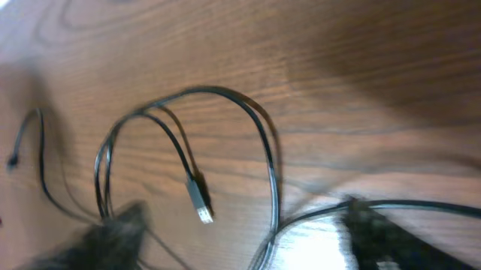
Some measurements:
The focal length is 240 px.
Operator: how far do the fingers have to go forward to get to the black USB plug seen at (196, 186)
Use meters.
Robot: 0.114
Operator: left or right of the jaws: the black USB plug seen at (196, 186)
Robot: left
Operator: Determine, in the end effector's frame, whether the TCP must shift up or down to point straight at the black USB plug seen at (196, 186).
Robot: down
